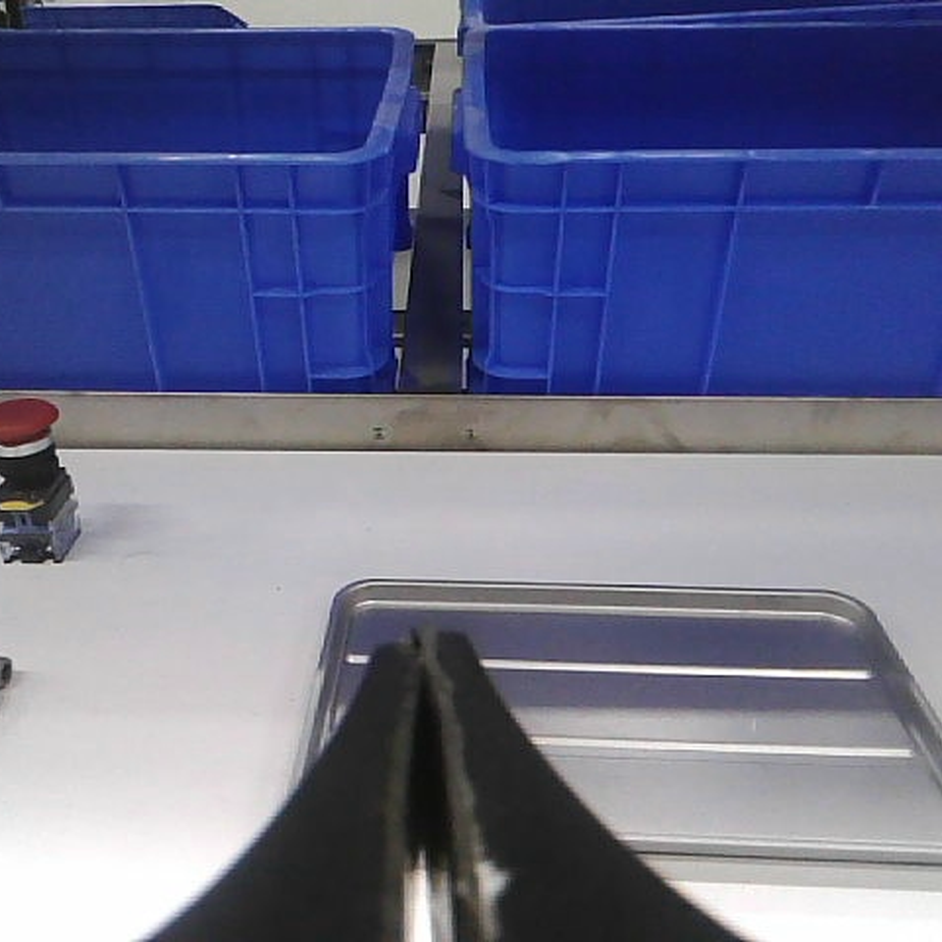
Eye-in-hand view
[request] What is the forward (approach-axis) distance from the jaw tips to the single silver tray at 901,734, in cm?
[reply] 20.8
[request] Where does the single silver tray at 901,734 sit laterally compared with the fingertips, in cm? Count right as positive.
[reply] +18.2
